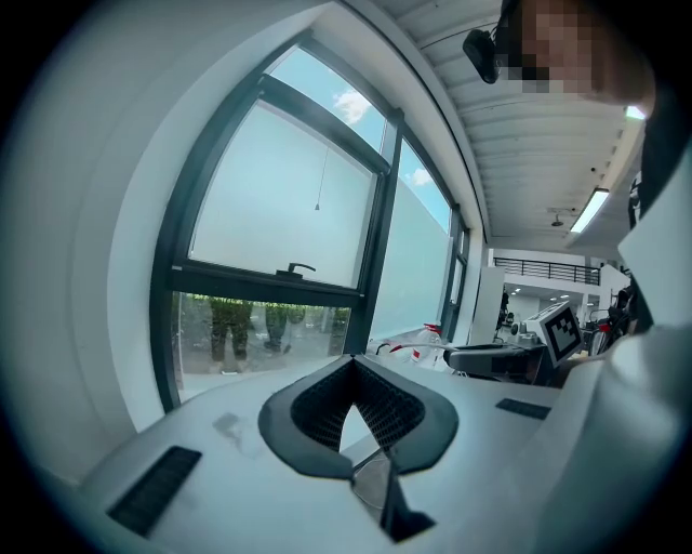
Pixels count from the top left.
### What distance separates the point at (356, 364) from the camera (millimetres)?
The point at (356, 364) sits about 98 millimetres away.

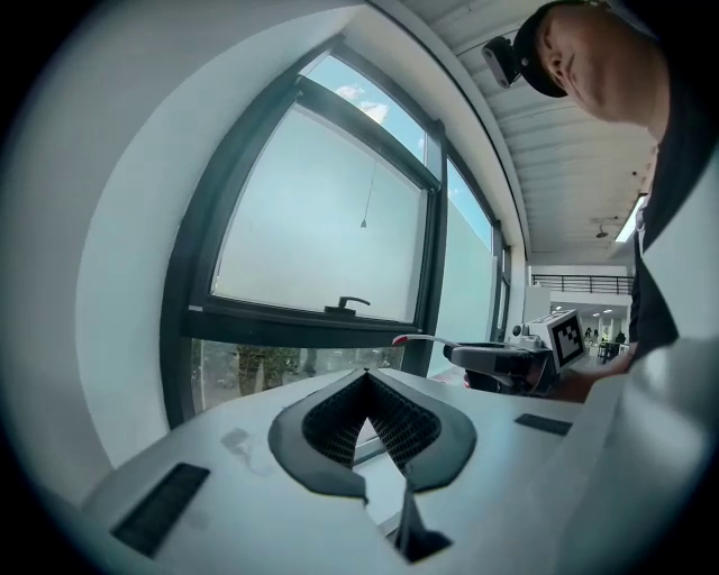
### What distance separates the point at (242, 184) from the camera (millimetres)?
The point at (242, 184) sits about 351 millimetres away.

